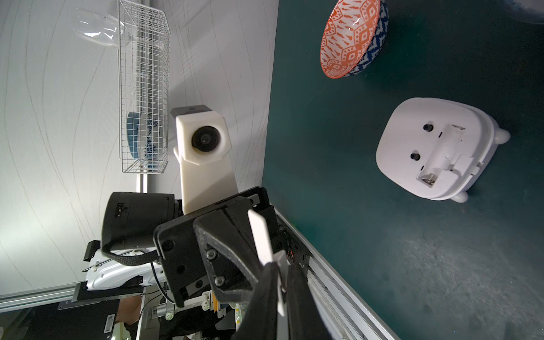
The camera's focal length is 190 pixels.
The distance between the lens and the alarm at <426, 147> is 19.3 centimetres.
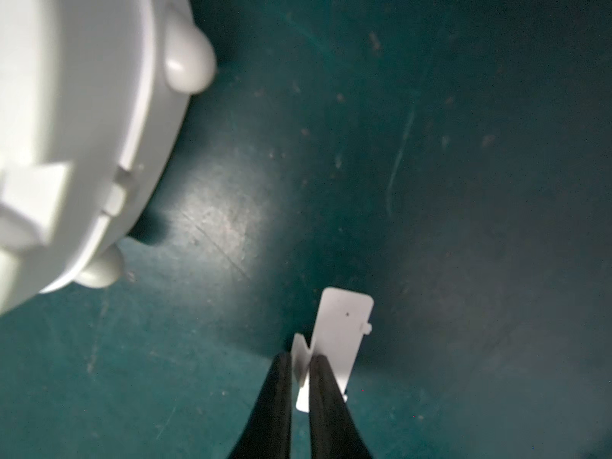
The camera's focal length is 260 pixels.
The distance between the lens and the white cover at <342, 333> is 9.5 centimetres.
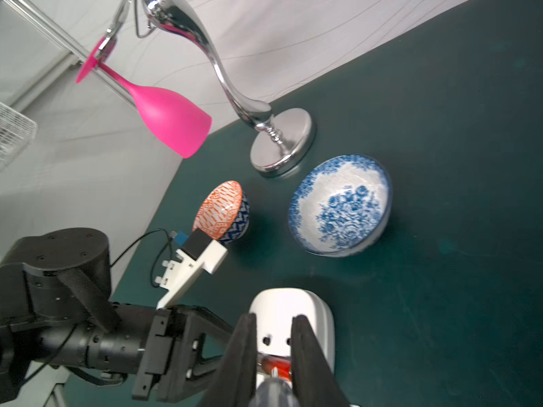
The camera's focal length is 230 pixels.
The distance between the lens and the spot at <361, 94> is 41.4 centimetres.
